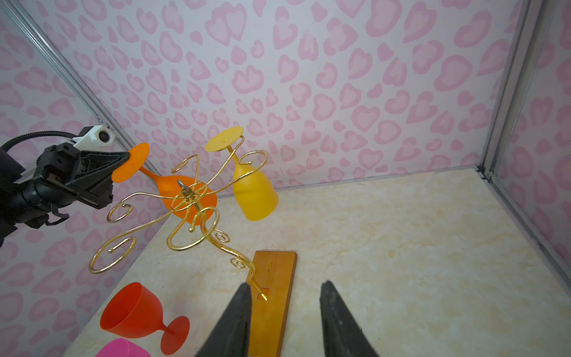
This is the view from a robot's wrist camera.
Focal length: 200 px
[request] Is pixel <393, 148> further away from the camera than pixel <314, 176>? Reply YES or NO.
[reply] NO.
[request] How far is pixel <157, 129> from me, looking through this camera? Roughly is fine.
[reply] Approximately 76 cm.
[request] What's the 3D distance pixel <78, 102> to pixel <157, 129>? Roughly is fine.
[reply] Approximately 26 cm.
